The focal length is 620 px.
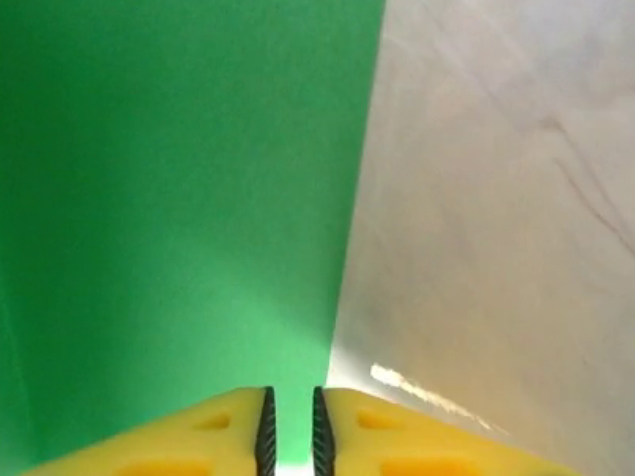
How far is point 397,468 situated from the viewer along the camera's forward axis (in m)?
0.073

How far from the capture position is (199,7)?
82 mm

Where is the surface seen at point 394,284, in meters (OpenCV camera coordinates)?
(0.011, 0.006, 0.087)

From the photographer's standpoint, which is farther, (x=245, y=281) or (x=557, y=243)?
(x=245, y=281)

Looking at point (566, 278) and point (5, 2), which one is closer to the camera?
point (566, 278)

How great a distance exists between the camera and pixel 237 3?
7.8 cm

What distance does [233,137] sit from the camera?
0.090 m

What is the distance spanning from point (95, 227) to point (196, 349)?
32 mm

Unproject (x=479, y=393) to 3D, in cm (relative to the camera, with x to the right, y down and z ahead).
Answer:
(2.2, 2.1, 8.8)

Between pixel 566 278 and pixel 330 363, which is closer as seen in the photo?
pixel 566 278

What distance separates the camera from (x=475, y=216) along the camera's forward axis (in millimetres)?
74

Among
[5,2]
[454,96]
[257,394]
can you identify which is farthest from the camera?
[5,2]

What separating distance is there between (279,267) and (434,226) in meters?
0.030

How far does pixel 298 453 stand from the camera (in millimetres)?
121

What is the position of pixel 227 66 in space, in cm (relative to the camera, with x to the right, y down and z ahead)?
(-1.2, -2.4, 8.4)

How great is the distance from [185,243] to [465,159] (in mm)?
56

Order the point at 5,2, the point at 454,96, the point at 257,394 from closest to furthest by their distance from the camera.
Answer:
1. the point at 454,96
2. the point at 257,394
3. the point at 5,2

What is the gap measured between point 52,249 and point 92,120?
0.151 ft

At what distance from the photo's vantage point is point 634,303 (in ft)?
0.222

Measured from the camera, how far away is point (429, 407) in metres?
0.095

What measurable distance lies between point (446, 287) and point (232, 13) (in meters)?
0.045

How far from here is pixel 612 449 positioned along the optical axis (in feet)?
0.260
